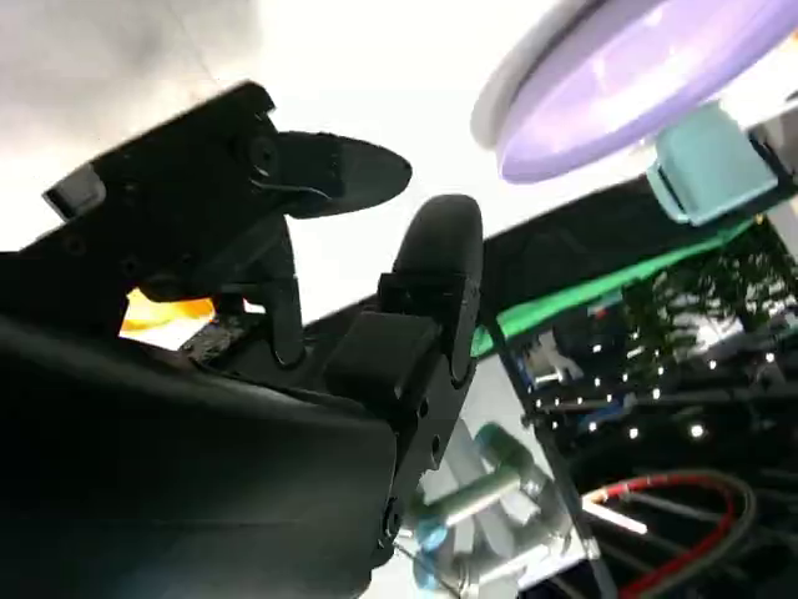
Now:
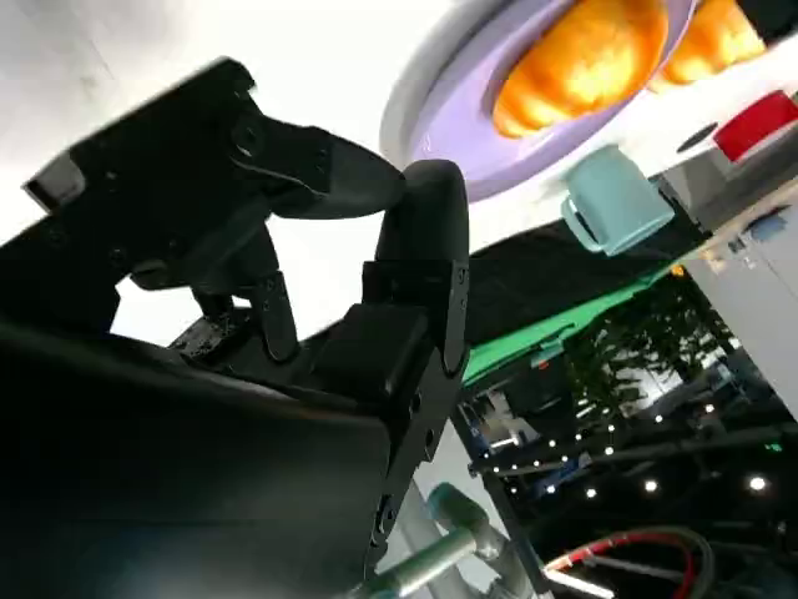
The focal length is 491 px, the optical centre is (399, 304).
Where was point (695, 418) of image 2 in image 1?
[752, 367]
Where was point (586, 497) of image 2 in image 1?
[628, 436]
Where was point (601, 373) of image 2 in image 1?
[657, 317]
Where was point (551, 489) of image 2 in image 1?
[593, 426]
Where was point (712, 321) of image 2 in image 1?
[787, 269]
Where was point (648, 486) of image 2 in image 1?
[695, 430]
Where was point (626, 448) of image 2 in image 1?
[675, 392]
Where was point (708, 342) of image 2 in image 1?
[779, 291]
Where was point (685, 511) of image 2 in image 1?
[730, 457]
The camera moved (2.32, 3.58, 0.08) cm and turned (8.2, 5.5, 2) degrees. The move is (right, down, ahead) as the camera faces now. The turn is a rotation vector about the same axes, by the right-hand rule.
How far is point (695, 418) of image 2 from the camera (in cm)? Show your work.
In image 1: (752, 367)
Lens distortion: small
Without the rotation = (752, 367) rotated by (-8.2, -5.5, -2) degrees = (696, 423)
Shift in y = 423 - 418 = 5 px, too small to triangulate
Estimated depth ≈ 456.9 cm
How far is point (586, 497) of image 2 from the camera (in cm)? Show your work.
In image 1: (628, 436)
Lens distortion: small
Without the rotation = (628, 436) rotated by (-8.2, -5.5, -2) degrees = (588, 500)
Shift in y = 500 - 497 = 3 px, too small to triangulate
Estimated depth ≈ 521.9 cm
